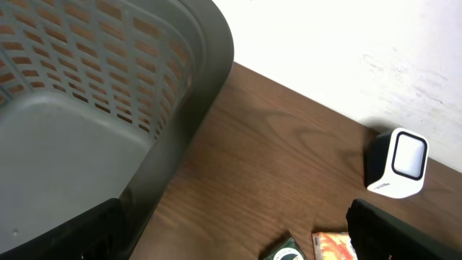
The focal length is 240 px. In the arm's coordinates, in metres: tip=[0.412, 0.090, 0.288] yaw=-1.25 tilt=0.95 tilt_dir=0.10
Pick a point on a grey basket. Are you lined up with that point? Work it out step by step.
Grey basket: at (105, 60)
Spot straight below the gripper: (173, 237)
Error right in the image ≈ -0.107 m
Error up in the image ≈ 0.173 m
Image right, in the arm's axes = (cos(yaw), sin(yaw)) = (cos(-1.25), sin(-1.25)) = (0.315, -0.949)
Image up, in the arm's axes = (-sin(yaw), cos(yaw)) = (0.949, 0.315)
Move = error right × image right + error up × image up = -0.107 × (0.315, -0.949) + 0.173 × (0.949, 0.315) = (0.130, 0.156) m
Goal = tip + move = (0.412, 0.090) + (0.130, 0.156) = (0.542, 0.246) m
Distance to move = √(0.130² + 0.156²) = 0.203 m
Lined up (within 0.02 m)? 0.203 ≥ 0.02, so no
